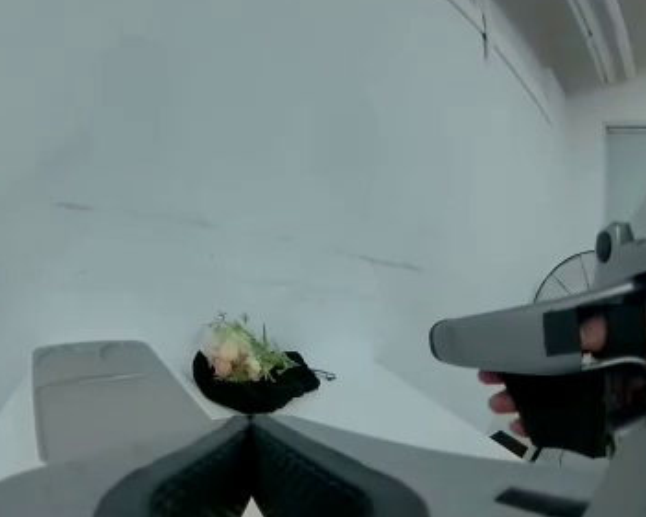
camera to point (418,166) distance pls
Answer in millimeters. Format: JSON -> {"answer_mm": 881}
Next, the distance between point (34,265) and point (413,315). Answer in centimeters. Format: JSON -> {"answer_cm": 107}
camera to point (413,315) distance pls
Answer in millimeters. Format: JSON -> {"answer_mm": 962}
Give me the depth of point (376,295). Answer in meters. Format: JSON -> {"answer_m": 0.85}
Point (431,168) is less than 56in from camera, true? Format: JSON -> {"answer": true}
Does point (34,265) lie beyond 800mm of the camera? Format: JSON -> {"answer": false}
